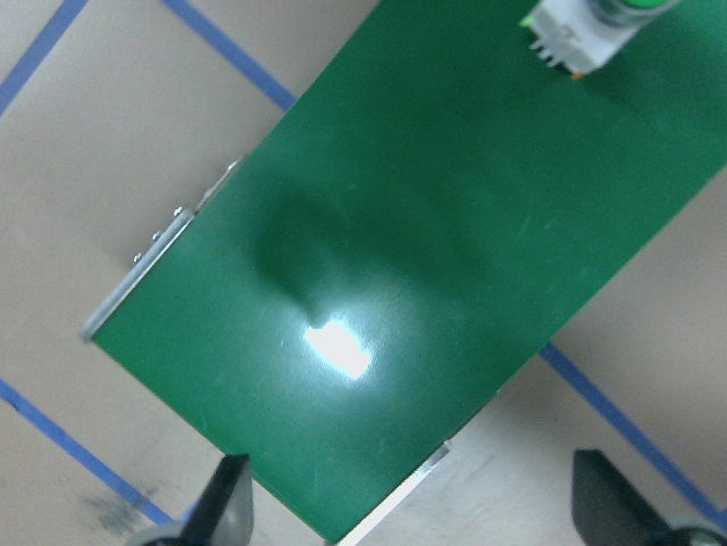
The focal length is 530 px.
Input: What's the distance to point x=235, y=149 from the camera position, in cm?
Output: ~29.0 cm
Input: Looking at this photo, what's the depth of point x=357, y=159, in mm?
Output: ~216 mm
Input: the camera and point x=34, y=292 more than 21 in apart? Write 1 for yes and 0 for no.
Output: 0
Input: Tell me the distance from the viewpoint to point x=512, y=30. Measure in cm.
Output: ~20.7 cm
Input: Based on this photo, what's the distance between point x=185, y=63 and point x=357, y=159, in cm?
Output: ~13.2 cm
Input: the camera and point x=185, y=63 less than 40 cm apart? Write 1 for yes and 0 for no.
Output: 1
